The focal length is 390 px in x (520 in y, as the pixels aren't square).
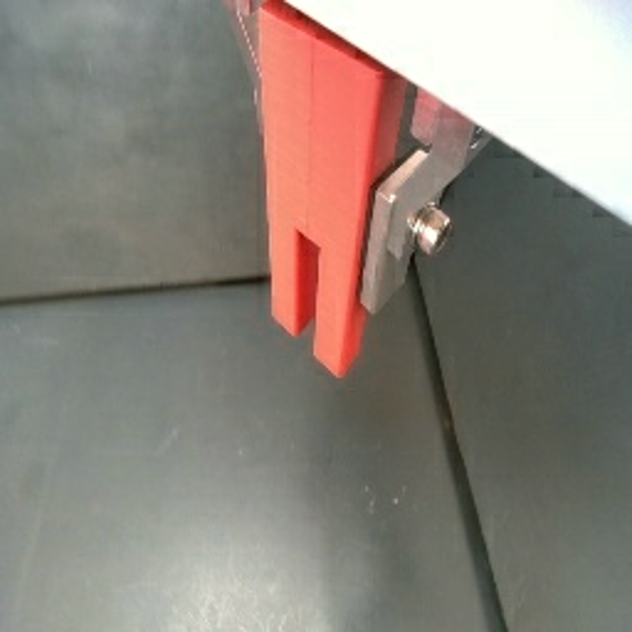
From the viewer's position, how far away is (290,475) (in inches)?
9.07

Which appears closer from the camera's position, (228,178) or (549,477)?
(549,477)

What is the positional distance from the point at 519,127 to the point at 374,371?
7.82 inches

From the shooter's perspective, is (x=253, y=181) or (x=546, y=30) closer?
(x=546, y=30)

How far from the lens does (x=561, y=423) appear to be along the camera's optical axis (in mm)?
189

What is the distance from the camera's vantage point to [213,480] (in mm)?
230

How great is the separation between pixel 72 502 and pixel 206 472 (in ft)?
0.259

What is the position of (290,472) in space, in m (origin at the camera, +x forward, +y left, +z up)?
(0.231, 0.011, -0.069)

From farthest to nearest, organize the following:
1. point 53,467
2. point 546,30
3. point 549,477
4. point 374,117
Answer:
point 53,467
point 549,477
point 374,117
point 546,30

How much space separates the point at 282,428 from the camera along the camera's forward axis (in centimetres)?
24.4

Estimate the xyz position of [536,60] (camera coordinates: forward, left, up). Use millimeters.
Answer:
(65, -39, 33)

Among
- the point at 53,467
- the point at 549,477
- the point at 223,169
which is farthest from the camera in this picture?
the point at 223,169

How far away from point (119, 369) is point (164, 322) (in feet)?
0.127

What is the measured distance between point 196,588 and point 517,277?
224mm

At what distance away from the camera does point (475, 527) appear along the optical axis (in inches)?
8.41

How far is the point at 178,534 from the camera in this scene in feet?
0.711

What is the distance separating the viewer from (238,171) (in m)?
0.280

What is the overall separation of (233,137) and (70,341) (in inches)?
6.41

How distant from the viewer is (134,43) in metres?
0.264

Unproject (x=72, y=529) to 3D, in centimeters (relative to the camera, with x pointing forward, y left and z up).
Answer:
(22.0, 13.5, -9.1)

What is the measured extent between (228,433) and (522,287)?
189 mm

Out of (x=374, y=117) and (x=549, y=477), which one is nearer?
(x=374, y=117)

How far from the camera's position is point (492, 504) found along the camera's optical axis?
202 mm
